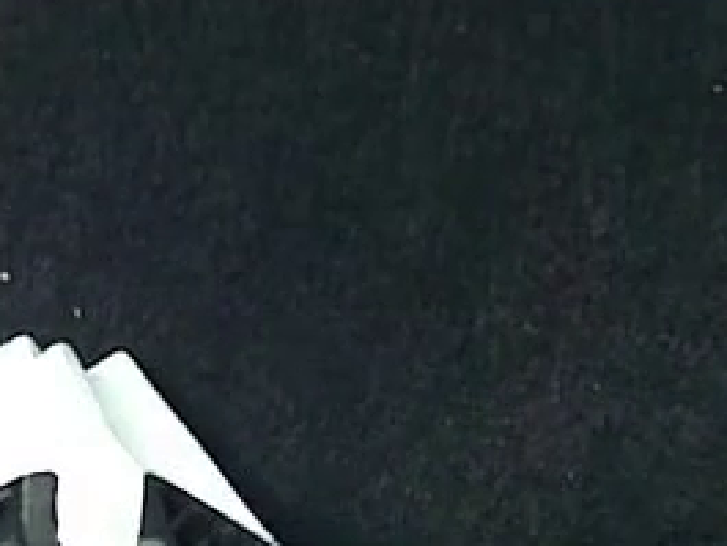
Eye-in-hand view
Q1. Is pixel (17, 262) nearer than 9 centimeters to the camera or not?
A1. no

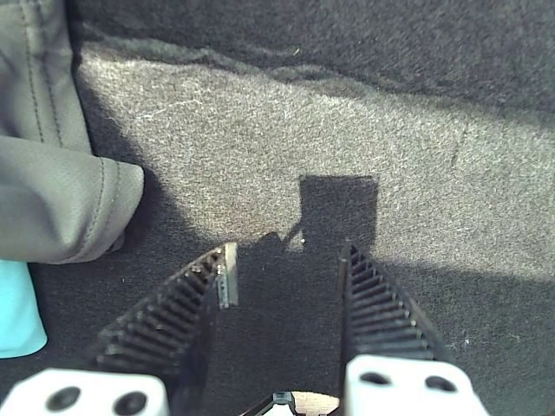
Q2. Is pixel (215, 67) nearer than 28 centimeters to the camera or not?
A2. yes

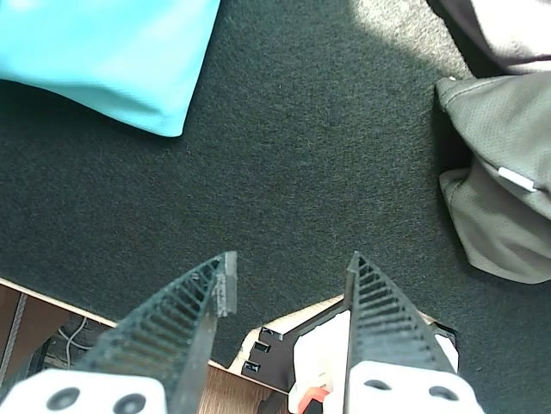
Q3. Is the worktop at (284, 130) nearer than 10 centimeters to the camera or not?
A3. no

